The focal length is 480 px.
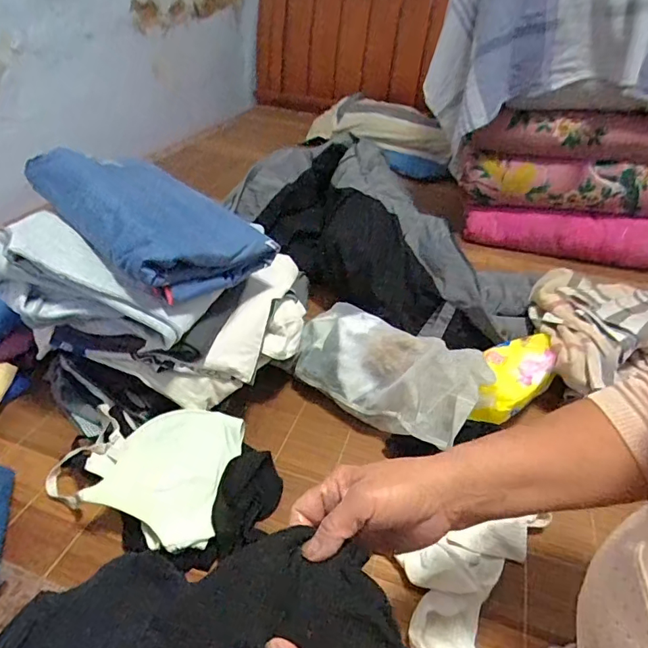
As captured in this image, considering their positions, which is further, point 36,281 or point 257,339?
point 257,339

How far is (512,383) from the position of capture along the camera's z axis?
0.654 m

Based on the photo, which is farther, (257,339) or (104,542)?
(257,339)

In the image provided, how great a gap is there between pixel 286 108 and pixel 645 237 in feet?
5.795

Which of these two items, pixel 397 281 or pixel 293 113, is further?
pixel 293 113

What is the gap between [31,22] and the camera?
48.81 inches

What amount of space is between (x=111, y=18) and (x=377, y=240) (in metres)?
1.196

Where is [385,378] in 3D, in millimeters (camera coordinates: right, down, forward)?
(84, 75, 667)

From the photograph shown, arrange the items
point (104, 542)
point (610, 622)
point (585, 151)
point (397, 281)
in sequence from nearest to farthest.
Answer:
point (610, 622) < point (104, 542) < point (397, 281) < point (585, 151)

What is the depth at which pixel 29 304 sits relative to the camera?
21.44 inches

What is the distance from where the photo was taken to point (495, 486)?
0.334m

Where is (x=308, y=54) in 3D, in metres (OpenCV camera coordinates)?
(-0.064, -1.098, 1.971)

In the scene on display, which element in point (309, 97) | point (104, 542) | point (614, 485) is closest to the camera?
point (614, 485)

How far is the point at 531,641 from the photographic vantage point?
485mm

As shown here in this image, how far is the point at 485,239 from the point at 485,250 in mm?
28

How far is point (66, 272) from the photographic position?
527mm

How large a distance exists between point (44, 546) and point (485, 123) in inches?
41.48

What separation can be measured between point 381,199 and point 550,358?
43.1 cm

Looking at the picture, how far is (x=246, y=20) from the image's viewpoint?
2.136m

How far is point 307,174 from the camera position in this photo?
1.079m

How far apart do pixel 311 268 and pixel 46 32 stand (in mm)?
1014

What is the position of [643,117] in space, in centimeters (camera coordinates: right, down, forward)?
(63.3, -40.9, 96.0)

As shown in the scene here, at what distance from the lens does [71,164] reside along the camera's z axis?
23.89 inches
